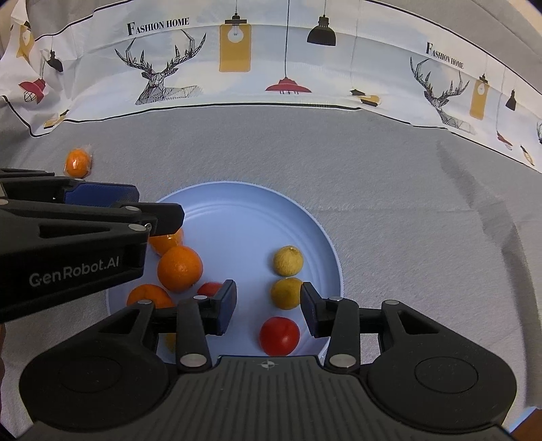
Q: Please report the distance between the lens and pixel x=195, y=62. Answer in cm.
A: 41.2
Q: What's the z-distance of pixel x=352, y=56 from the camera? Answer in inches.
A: 16.0
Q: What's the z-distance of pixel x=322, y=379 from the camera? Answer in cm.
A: 5.0
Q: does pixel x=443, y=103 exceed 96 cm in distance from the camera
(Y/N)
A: N
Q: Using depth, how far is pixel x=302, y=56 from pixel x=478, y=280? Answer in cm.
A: 48.4
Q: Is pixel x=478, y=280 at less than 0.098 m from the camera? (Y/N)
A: N
